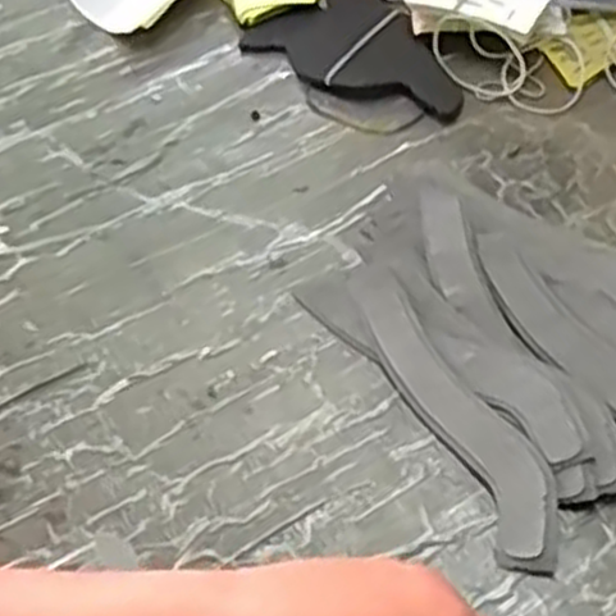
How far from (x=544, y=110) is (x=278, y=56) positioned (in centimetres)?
16.9

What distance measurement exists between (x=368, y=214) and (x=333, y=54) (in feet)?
0.41

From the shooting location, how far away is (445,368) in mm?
463

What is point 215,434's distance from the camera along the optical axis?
467 millimetres

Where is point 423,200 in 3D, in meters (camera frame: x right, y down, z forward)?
(0.061, -0.057, 0.510)

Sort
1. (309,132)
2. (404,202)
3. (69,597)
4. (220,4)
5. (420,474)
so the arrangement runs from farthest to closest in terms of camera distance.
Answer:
(220,4)
(309,132)
(404,202)
(420,474)
(69,597)

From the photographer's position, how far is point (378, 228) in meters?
0.51

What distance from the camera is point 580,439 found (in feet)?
1.40

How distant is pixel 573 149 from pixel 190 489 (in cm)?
28.5

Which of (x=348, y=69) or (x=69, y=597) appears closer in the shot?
(x=69, y=597)

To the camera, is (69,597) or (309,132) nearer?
(69,597)

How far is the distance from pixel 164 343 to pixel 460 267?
15.3 centimetres

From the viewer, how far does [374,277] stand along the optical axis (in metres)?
0.49

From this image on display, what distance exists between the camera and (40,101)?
60.5 centimetres

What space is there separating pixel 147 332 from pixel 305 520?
13.2 cm

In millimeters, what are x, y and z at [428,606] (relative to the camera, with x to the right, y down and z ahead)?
(41, 102, 330)

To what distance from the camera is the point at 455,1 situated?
0.58 metres

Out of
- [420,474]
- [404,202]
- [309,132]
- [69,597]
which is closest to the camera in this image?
[69,597]

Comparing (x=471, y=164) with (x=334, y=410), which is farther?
(x=471, y=164)

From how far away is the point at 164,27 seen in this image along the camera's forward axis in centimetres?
63.2

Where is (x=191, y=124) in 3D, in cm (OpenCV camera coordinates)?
(-6.8, -10.9, 58.7)

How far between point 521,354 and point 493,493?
70mm

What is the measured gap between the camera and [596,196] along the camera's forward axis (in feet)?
1.72
